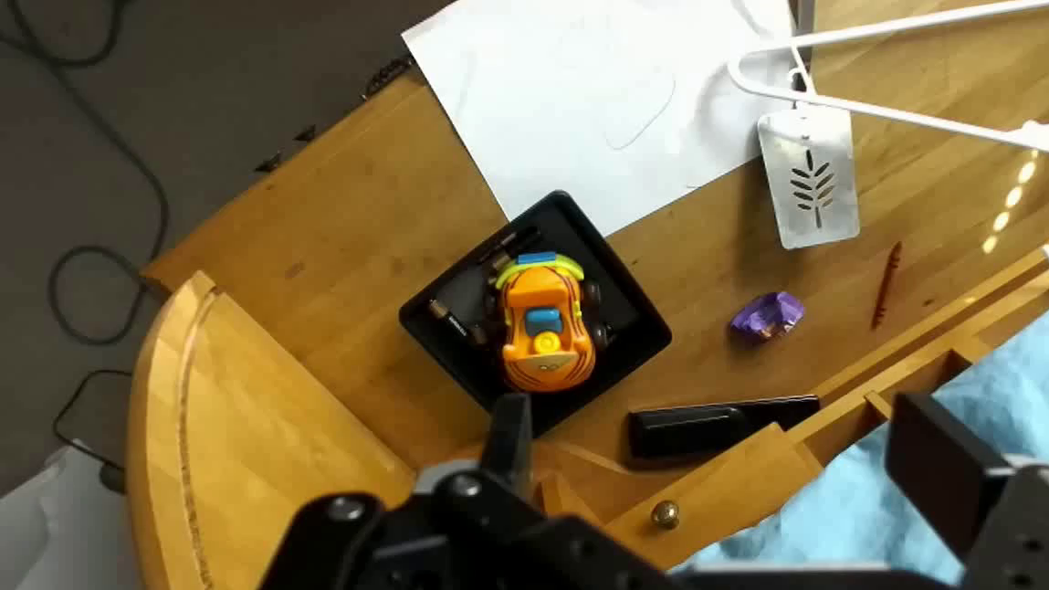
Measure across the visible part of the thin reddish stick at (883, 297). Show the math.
Real size ≈ 9.0 cm
Opposite edges: (875, 328), (898, 241)
Apparent size = √((898 - 875)² + (328 - 241)²) = 90 px
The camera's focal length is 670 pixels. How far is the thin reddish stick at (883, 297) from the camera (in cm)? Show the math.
Distance = focal length × real size / apparent size = 670 × 9.0 / 90 = 67.0 cm
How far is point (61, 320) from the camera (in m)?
1.289
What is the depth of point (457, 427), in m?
0.655
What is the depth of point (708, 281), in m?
0.628
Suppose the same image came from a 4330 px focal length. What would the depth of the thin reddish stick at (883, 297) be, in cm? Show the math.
Distance = focal length × real size / apparent size = 4330 × 9.0 / 90 = 433.0 cm
